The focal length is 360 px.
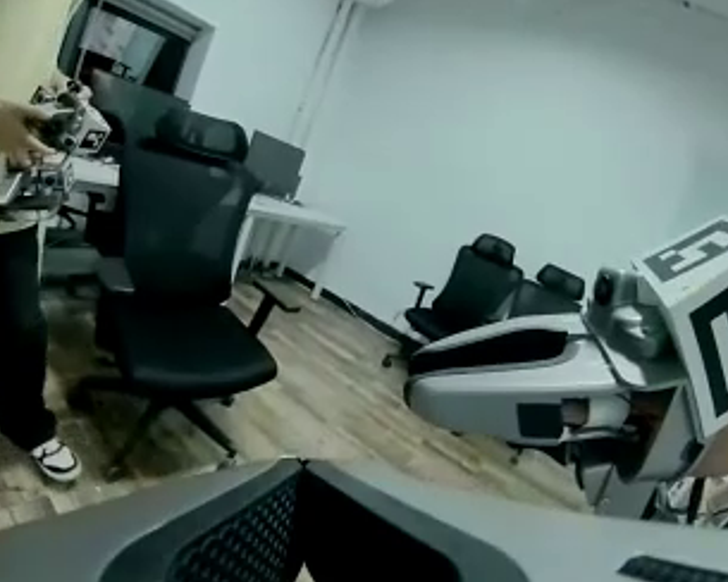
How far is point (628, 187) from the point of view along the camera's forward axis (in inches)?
92.96

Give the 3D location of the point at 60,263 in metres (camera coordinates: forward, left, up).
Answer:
(1.805, 1.909, 0.170)

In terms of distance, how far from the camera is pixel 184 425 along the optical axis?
4.198 feet

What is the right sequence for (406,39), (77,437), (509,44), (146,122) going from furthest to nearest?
(406,39) → (509,44) → (146,122) → (77,437)

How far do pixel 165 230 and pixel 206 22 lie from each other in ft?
5.857

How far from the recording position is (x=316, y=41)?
2.803 metres

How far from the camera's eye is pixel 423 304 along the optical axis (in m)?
3.048

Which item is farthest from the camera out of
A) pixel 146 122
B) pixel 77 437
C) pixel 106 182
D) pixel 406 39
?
pixel 406 39

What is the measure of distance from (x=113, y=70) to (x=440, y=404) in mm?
2646

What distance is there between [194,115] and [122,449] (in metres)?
1.206

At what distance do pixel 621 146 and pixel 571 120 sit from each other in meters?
0.422

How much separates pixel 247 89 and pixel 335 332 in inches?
80.33

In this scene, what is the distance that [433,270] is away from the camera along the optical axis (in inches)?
119.53

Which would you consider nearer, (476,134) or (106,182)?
(106,182)

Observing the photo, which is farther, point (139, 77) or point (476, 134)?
point (476, 134)

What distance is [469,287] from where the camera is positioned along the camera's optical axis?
272.1 cm

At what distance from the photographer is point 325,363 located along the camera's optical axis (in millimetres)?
2290

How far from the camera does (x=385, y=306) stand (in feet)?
10.614

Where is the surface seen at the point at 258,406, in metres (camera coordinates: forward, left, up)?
(1.611, 0.487, -0.554)

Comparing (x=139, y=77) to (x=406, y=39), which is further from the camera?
(x=406, y=39)

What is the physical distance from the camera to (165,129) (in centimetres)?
106.0

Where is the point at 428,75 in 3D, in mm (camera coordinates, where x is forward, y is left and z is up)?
(2883, -606, 1880)

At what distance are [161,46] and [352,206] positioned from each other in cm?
204.7
